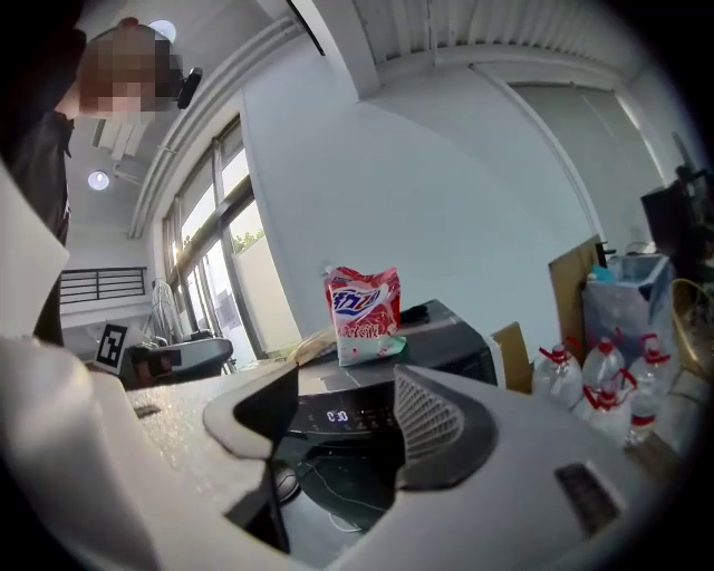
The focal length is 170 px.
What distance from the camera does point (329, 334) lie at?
1.737ft

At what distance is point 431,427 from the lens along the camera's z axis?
2.21 inches

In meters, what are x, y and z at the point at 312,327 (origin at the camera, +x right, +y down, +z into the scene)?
(-0.261, 0.296, 1.166)

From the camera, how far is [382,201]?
37.72 inches

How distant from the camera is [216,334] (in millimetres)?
2062

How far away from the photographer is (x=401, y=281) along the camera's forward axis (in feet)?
3.157

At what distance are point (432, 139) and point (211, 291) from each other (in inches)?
119.05

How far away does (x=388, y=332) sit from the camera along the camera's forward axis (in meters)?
0.350

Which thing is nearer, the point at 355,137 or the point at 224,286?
the point at 355,137

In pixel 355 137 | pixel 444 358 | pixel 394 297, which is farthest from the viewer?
pixel 355 137

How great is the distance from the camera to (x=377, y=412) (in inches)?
9.80

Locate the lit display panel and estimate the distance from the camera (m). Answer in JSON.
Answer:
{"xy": [329, 417], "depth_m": 0.279}

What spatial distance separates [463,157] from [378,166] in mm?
544

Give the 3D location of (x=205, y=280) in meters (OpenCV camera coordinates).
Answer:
(-2.180, -0.079, 2.110)

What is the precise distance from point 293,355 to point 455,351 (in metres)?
0.478

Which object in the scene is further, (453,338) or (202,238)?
(202,238)

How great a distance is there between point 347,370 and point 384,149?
1243mm

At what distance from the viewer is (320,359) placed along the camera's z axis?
0.500 meters
